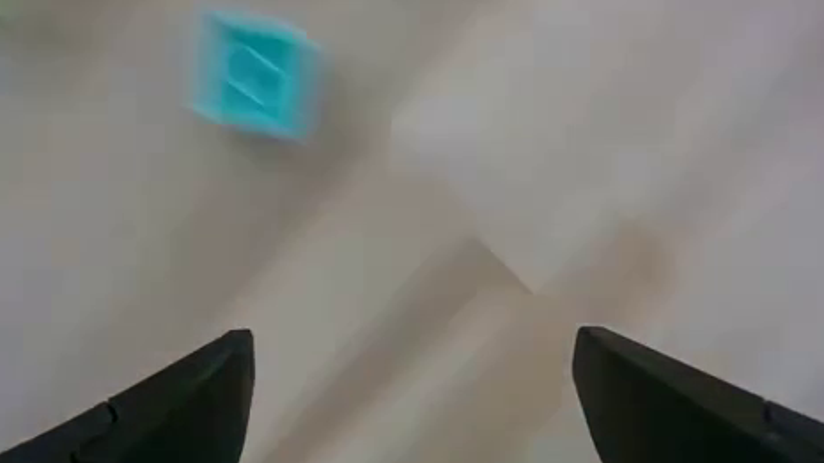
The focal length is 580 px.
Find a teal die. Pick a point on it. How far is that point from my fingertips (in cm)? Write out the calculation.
Where the fingertips would meet: pixel (421, 350), depth ≈ 11.0 cm
Teal die: pixel (259, 57), depth ≈ 18.4 cm
Ahead = object depth - fingertip depth = 18.4 - 11.0 = 7.4 cm
Right of the fingertips ≈ -4.5 cm
Down from the fingertips ≈ -8.1 cm
Total distance = √(ahead² + right² + down²) = √(7.4² + (-4.5)² + (-8.1)²) = 11.9 cm
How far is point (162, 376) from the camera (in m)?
0.084
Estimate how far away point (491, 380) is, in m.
0.244
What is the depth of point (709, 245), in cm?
24.2
